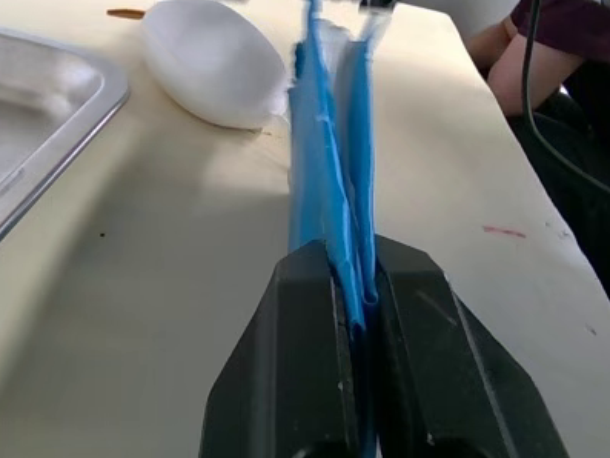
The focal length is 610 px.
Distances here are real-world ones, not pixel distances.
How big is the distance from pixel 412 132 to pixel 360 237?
270mm

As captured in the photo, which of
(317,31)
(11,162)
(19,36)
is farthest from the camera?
(19,36)

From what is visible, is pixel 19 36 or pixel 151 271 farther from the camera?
pixel 19 36

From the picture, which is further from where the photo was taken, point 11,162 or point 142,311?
point 11,162

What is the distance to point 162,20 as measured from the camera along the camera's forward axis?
293 millimetres

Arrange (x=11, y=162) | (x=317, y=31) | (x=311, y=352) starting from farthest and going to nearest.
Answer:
1. (x=11, y=162)
2. (x=317, y=31)
3. (x=311, y=352)

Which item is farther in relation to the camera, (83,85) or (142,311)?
(83,85)

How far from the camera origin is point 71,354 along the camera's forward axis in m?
0.155

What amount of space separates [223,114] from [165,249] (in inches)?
4.08

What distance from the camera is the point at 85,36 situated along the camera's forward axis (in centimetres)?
35.0

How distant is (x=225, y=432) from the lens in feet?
0.205

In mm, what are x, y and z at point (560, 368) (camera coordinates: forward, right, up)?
(202, 83, -45)

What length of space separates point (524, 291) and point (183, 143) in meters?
0.154

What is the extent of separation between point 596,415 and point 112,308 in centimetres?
14.8

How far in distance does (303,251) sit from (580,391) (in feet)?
0.486

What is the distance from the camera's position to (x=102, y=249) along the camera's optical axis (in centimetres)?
19.3

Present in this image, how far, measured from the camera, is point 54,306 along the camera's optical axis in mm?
167

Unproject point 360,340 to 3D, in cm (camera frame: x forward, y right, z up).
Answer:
(7.6, 0.7, -1.4)

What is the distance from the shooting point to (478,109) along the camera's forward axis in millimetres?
405

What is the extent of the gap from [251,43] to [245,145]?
0.204 feet

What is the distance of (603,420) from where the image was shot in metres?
0.186

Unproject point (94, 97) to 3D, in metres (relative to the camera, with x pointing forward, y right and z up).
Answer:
(0.236, -0.084, 0.052)

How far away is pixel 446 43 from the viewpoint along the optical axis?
0.543 m
